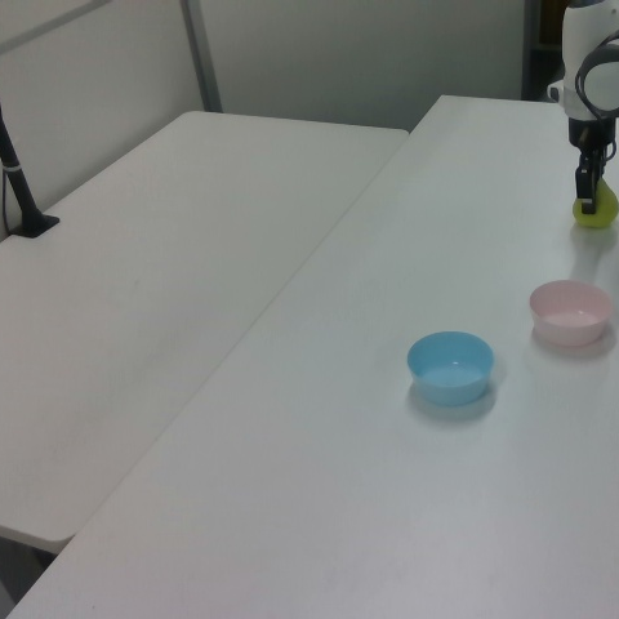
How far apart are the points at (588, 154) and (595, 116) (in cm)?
6.9
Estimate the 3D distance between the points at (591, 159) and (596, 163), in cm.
2.0
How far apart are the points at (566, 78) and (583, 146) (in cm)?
11.5
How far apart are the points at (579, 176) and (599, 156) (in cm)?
5.7
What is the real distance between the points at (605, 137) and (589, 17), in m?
0.199
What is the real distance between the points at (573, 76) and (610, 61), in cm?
14.5
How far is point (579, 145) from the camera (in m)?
1.273
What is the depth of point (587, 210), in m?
1.340
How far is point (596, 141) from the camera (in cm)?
125.8
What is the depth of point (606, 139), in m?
1.261
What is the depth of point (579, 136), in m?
1.263
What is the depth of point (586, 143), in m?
1.265
